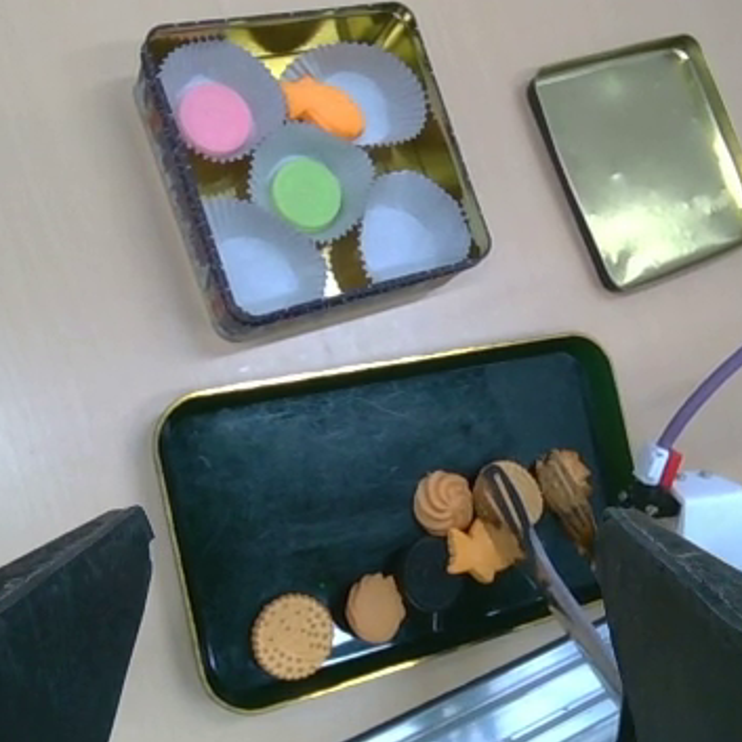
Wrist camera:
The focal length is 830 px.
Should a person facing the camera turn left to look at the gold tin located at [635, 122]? yes
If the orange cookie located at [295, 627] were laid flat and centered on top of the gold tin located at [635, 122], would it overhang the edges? no
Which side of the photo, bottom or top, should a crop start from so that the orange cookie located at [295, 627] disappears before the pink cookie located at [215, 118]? bottom
